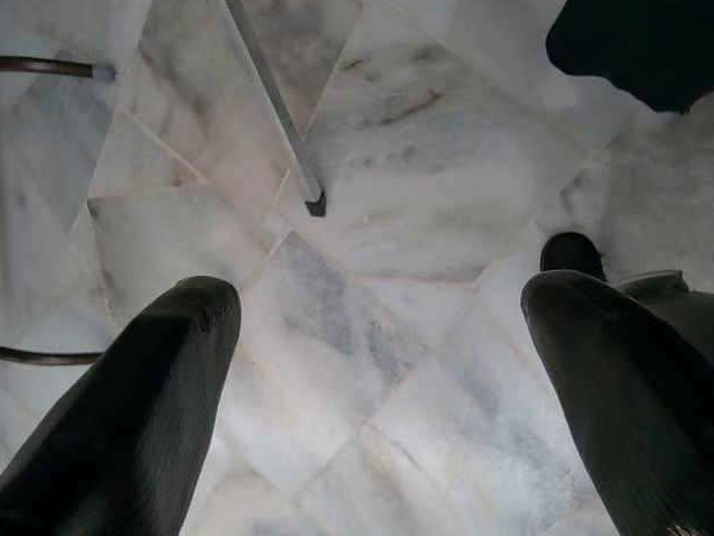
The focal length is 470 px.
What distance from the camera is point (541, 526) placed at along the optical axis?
61.3 cm

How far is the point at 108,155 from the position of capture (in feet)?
2.44

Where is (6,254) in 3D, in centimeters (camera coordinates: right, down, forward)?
(-64.2, -2.5, 84.4)

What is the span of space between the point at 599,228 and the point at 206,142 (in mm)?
549

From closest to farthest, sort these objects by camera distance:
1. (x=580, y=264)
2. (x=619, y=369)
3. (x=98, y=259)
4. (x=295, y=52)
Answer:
1. (x=619, y=369)
2. (x=580, y=264)
3. (x=295, y=52)
4. (x=98, y=259)

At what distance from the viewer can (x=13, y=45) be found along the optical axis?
78.0 centimetres

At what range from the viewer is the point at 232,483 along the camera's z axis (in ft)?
2.47

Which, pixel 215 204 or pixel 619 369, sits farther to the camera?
pixel 215 204

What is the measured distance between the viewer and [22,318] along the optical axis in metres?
0.86

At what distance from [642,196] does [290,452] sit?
0.59 m

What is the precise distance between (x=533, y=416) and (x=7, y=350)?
79.1 centimetres

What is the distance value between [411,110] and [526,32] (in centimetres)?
16.0

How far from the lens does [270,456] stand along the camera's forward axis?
0.72 metres

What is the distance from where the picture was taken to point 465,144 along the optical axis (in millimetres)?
585

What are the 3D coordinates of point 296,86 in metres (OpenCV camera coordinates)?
(-0.083, -0.249, 0.636)

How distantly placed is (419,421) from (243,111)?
0.50m

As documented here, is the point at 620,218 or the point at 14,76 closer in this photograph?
the point at 620,218

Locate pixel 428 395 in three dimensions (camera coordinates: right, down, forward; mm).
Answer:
(99, 175, 636)

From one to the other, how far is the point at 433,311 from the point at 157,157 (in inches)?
18.80

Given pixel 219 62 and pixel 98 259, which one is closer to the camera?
pixel 219 62

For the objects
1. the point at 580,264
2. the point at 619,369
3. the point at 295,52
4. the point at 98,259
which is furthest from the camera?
the point at 98,259

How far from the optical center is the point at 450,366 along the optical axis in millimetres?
623

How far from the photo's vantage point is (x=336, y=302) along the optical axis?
65.8 cm
